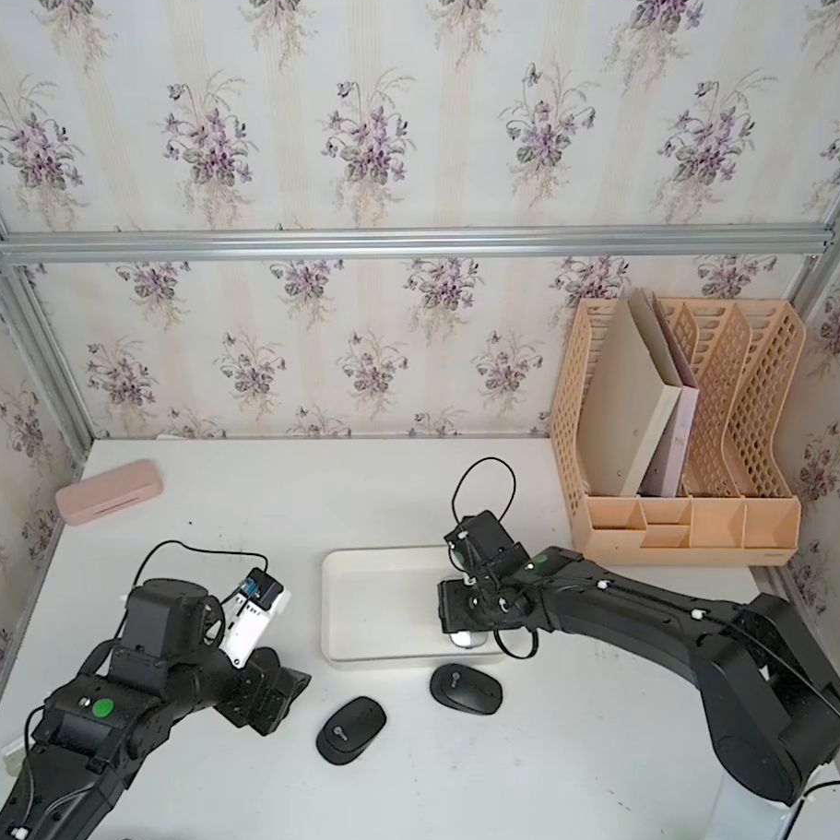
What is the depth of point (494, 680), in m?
0.92
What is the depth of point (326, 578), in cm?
101.9
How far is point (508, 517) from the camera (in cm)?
85.0
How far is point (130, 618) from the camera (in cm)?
56.1
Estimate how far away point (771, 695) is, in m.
0.52
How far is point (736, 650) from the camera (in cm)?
48.9
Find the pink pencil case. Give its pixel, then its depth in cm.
(94, 495), 111.5 cm
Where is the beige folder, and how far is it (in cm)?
(630, 384), 100.3 cm
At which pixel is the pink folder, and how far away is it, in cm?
(666, 477), 100.3 cm
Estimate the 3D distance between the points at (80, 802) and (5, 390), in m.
0.77
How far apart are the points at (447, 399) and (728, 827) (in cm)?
80.5
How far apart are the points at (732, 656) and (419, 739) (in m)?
0.48
